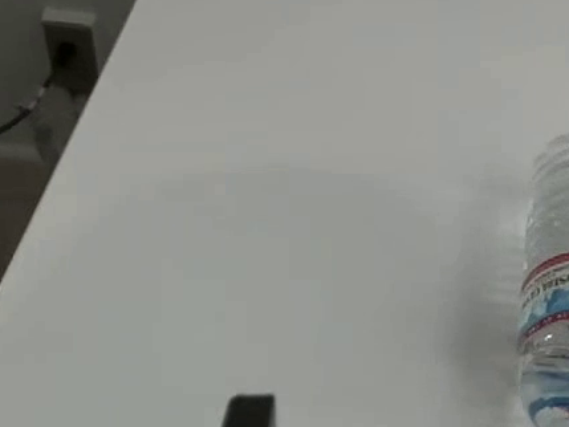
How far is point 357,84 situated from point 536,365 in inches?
10.24

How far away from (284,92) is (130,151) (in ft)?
0.34

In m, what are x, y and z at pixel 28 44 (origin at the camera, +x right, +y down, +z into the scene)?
(-0.365, -0.239, 1.466)

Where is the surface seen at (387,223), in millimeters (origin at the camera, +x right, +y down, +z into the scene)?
(56, 6, 526)

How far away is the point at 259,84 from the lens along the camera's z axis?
2.001 feet

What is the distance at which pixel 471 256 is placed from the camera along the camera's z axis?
1.674 ft

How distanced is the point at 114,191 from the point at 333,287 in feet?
0.43

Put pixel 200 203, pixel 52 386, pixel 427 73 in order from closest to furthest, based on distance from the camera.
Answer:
1. pixel 52 386
2. pixel 200 203
3. pixel 427 73

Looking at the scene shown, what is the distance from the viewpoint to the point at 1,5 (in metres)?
1.43

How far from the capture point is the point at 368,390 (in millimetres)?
447

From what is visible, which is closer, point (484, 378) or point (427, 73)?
point (484, 378)

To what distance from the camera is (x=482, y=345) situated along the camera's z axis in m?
0.47

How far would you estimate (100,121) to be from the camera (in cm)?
57.7

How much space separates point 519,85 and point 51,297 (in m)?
0.32

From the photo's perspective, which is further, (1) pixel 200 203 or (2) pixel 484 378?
(1) pixel 200 203

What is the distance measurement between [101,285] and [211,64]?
0.624 feet

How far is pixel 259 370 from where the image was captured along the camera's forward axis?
1.490 feet

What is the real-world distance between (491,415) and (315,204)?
0.16 meters

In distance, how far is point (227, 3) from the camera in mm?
670

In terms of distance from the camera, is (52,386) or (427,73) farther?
(427,73)

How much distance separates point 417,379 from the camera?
0.45 metres

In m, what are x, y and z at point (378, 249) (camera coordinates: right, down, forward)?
(0.050, 0.019, 0.512)

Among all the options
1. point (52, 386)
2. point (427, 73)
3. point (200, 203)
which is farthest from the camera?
point (427, 73)
